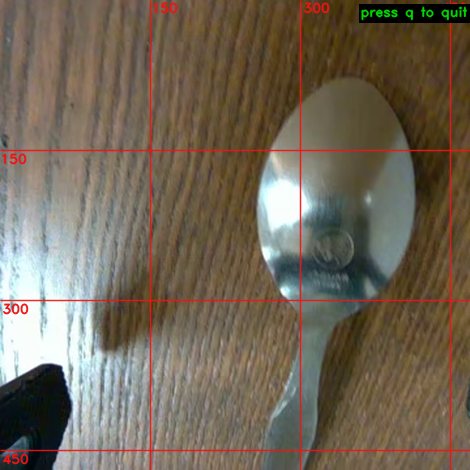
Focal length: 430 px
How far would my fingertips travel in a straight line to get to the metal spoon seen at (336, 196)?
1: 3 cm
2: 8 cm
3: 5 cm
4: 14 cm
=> 3
